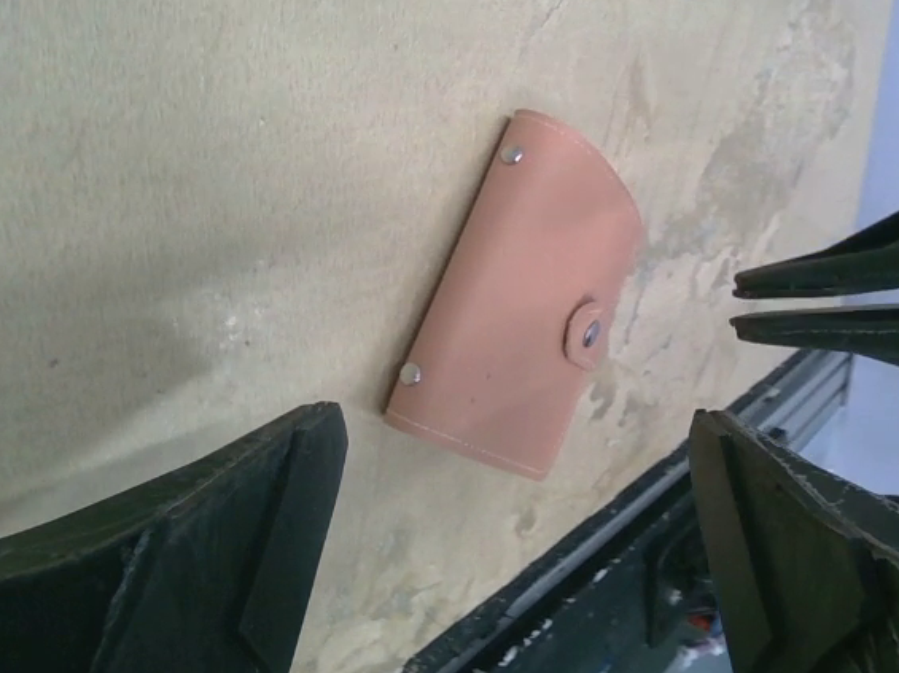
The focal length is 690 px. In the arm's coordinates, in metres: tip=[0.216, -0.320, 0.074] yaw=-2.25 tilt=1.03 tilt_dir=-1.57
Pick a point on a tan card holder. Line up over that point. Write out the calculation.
Tan card holder: at (509, 342)
Going straight down, the gripper lands at: (331, 355)
Offset right in the image ≈ 0.051 m
Offset up in the image ≈ -0.005 m
Image right, in the arm's axes = (cos(yaw), sin(yaw)) = (cos(-2.25), sin(-2.25)) = (-0.628, -0.778)
Image up, in the arm's axes = (-sin(yaw), cos(yaw)) = (0.778, -0.628)
Move = offset right · image right + offset up · image up = 0.051 · (-0.628, -0.778) + (-0.005) · (0.778, -0.628) = (-0.036, -0.037) m
Goal = tip + move = (0.216, -0.320) + (-0.036, -0.037) = (0.180, -0.357) m
Distance to move = √((-0.036)² + (-0.037)²) = 0.052 m
Lined up before the move (within 0.02 m)? 0.052 ≥ 0.02, so no
